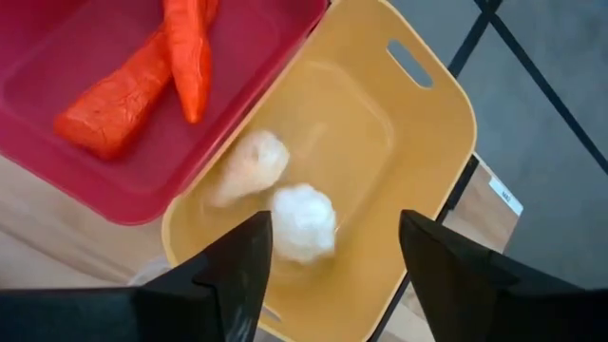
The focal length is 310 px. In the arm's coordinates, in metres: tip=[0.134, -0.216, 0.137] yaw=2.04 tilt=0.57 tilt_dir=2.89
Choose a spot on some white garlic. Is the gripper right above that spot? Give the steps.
White garlic: pixel (303, 221)
Where the gripper would land: (249, 206)
Error right in the image ≈ 0.026 m
Error up in the image ≈ -0.008 m
Image right, in the arm's axes = (cos(yaw), sin(yaw)) = (cos(2.04), sin(2.04)) = (-0.452, 0.892)
Image up, in the arm's axes = (-sin(yaw), cos(yaw)) = (-0.892, -0.452)
Move = error right × image right + error up × image up = 0.026 × (-0.452, 0.892) + (-0.008) × (-0.892, -0.452) = (-0.005, 0.027) m
Target = tip + move = (0.134, -0.216) + (-0.005, 0.027) = (0.129, -0.189) m
Length of the move = √((-0.005)² + 0.027²) = 0.027 m
Lined up (within 0.02 m)? 0.027 ≥ 0.02, so no
